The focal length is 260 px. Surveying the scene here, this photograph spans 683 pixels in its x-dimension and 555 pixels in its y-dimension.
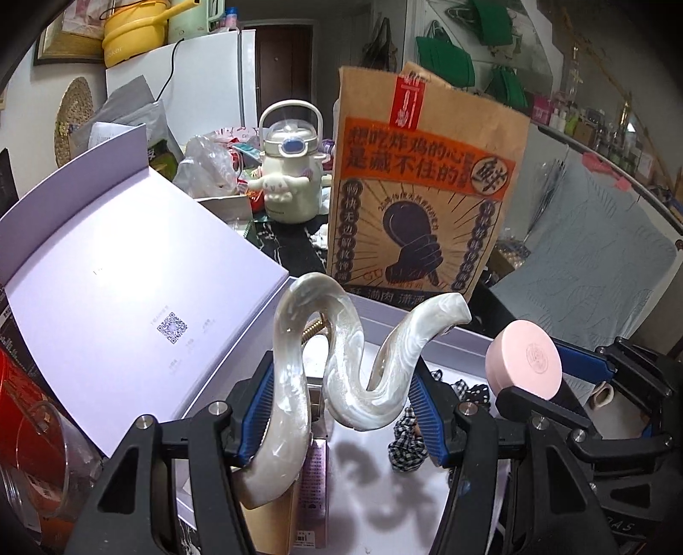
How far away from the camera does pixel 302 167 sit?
342mm

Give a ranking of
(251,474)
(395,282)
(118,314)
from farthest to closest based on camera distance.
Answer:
(395,282) → (118,314) → (251,474)

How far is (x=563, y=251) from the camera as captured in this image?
1.741 ft

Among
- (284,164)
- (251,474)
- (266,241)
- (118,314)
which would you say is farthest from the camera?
(266,241)

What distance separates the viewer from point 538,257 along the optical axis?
1.965 feet

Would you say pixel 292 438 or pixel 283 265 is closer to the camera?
pixel 292 438

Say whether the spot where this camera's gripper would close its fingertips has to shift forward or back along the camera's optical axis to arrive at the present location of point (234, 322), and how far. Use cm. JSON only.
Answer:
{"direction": "forward", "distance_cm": 6.3}

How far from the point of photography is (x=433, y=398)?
0.083 m

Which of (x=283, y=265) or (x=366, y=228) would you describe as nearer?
(x=366, y=228)

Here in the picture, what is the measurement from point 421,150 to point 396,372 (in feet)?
0.497

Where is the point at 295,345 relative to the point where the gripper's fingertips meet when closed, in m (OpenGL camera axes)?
(-0.016, 0.014, 0.037)

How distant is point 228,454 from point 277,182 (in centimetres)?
34.9

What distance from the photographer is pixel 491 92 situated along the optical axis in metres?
1.443

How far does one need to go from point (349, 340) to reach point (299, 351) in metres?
0.019

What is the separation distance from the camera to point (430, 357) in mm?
238

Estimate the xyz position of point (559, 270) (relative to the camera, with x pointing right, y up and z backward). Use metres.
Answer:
(0.615, 0.050, -0.543)

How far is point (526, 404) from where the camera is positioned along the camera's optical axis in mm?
89

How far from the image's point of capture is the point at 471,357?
217 mm

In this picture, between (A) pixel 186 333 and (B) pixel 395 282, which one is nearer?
(A) pixel 186 333

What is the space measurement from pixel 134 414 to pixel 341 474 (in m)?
0.158

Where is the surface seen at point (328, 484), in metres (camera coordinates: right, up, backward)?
(-0.009, -0.150, -0.160)

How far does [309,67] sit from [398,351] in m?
3.987

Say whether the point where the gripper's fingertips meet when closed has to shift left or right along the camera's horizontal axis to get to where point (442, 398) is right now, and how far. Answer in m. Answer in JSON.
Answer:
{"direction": "right", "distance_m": 0.036}

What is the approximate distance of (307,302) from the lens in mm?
96

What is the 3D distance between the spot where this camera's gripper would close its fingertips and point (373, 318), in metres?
0.110

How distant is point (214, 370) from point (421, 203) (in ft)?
0.662

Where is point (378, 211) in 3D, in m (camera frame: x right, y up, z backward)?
(0.030, 0.061, -0.199)
